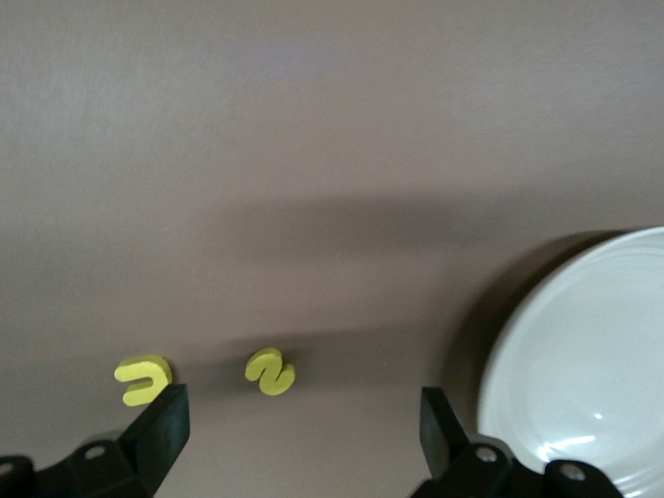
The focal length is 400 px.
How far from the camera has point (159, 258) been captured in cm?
19.7

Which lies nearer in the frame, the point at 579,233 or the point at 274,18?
the point at 274,18

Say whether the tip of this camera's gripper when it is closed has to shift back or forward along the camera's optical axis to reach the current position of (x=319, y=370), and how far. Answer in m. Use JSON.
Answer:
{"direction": "forward", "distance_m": 0.057}

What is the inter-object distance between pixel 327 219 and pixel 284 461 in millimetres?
143

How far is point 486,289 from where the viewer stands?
0.222m

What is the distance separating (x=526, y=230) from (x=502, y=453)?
14.4cm

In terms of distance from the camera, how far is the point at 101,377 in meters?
0.206

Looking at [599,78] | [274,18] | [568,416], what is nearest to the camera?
[274,18]

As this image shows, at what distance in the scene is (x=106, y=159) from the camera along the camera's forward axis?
18.4 cm

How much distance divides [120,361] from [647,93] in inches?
12.19

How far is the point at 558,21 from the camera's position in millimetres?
197

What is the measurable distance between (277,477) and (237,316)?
4.05 inches

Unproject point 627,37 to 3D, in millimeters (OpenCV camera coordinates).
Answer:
(149, -108, 203)

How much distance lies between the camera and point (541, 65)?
0.658ft

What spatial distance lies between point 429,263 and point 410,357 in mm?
55

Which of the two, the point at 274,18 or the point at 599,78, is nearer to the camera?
the point at 274,18

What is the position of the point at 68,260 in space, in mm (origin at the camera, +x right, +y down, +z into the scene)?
(-128, 5, 192)

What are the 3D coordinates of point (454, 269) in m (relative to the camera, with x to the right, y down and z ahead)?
(0.065, 0.010, 0.218)

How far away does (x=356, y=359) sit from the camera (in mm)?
222

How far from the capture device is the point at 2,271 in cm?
18.9

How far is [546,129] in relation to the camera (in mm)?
208

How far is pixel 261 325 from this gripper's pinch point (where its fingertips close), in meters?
0.058

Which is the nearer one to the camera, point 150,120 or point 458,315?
point 150,120

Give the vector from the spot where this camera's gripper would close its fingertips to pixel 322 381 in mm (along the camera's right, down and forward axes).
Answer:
(4, 13, 59)

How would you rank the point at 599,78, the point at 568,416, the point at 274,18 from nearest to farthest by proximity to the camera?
the point at 274,18
the point at 599,78
the point at 568,416

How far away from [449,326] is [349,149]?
0.112m

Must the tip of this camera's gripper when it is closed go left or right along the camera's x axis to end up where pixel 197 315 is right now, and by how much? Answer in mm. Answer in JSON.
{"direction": "left", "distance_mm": 59}
